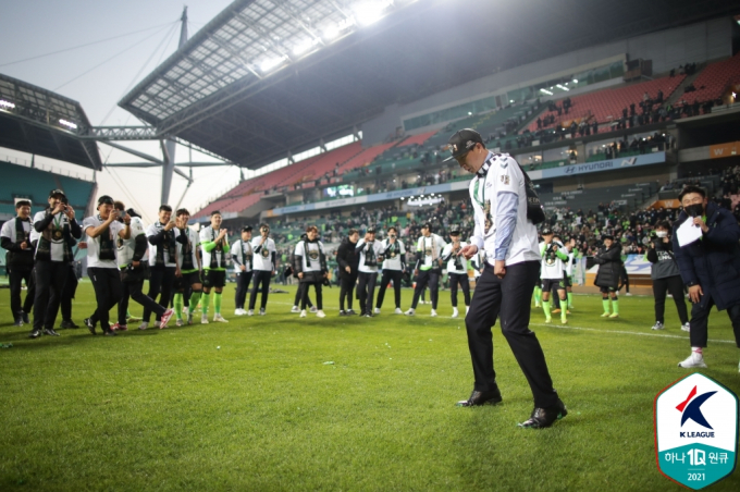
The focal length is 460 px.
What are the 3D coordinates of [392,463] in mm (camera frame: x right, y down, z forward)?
(115, 1124, 2396)

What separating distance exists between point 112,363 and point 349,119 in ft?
175

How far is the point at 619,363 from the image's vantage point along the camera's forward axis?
511 centimetres

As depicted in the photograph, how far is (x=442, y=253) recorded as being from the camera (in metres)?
10.7

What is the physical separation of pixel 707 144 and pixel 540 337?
3192 cm

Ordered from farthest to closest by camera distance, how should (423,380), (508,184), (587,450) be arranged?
(423,380)
(508,184)
(587,450)

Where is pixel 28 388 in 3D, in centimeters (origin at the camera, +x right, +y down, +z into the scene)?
(-281, 117, 382)

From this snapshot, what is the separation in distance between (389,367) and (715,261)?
3440 millimetres

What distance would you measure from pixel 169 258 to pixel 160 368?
402cm

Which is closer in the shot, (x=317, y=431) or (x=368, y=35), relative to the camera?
(x=317, y=431)

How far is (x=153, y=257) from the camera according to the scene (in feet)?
27.0

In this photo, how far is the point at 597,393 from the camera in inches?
150

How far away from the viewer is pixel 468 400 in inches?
139

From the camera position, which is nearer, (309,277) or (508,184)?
(508,184)

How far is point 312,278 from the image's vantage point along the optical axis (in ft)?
34.5

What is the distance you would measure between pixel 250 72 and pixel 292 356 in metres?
37.0

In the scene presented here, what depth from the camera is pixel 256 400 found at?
141 inches

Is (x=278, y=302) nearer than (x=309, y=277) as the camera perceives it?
No

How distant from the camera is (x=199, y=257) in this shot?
8789 mm

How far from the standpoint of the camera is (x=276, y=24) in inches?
1332

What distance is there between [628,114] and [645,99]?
73.4 inches

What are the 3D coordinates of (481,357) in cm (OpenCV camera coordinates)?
(85, 85, 354)

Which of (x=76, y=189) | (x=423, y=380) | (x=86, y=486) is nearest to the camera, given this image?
(x=86, y=486)
